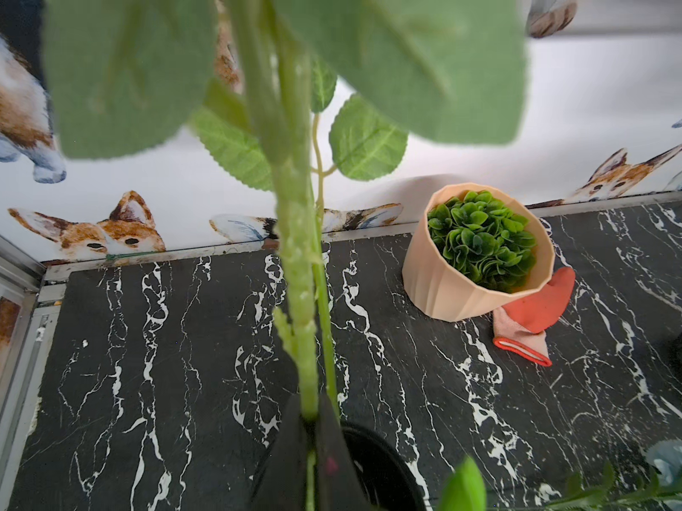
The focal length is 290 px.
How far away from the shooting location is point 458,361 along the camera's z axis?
374 millimetres

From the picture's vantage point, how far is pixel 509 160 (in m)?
0.425

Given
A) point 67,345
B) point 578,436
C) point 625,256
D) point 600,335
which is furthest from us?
point 625,256

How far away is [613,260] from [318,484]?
608 millimetres

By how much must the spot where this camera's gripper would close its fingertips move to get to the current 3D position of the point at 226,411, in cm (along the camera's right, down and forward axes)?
(-11.6, 11.1, 20.7)

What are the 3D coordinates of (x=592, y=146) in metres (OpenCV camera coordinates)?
(0.355, -0.147, 0.448)

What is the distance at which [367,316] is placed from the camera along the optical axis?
1.251 ft

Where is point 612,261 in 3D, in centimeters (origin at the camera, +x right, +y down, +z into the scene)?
(41.8, 0.8, 49.4)

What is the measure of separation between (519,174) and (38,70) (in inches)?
22.18

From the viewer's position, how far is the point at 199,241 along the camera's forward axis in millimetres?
387

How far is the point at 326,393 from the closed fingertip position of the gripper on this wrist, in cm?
24.3

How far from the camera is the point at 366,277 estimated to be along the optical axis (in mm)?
409

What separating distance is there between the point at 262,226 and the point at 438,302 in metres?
0.246

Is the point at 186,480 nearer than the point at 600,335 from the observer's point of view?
Yes

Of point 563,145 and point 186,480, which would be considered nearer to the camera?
point 186,480

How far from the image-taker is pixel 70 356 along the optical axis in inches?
11.75

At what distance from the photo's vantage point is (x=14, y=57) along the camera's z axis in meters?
0.180

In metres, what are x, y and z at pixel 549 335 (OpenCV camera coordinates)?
(0.271, 0.099, 0.413)

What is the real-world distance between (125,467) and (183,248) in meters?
0.242

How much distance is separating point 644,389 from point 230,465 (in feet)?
1.636

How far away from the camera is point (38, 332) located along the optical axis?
315 mm

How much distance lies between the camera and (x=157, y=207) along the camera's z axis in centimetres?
32.1

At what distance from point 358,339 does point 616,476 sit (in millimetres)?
296

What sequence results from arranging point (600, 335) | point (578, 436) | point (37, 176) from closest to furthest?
point (37, 176) < point (578, 436) < point (600, 335)

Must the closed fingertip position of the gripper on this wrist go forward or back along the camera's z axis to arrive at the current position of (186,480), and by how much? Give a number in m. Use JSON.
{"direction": "forward", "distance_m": 0.174}

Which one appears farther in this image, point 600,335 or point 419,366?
point 600,335

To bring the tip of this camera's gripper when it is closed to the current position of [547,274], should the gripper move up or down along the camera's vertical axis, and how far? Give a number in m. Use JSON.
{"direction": "up", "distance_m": 0.031}
